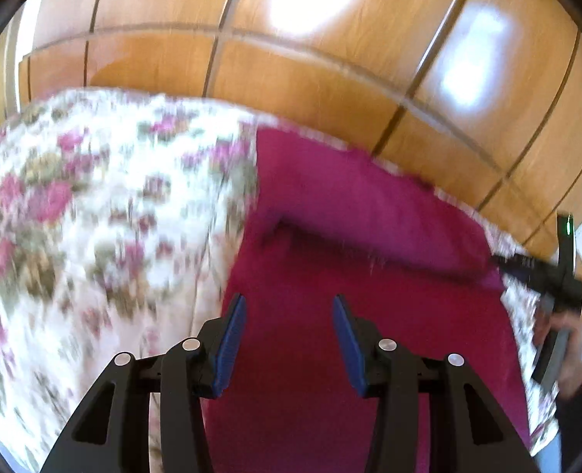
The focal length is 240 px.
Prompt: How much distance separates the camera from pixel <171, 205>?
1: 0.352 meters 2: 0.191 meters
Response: 2

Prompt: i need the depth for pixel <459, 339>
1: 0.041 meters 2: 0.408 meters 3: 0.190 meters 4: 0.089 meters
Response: 3

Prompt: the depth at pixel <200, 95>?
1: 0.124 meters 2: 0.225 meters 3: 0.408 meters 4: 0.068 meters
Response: 3

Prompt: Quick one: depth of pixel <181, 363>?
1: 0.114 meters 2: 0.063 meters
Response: 2

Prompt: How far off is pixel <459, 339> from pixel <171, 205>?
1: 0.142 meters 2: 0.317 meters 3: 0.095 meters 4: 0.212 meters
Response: 2

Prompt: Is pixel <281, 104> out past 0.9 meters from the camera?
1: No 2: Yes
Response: 1

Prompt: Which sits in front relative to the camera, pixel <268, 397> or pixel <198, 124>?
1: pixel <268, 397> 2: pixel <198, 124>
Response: 1

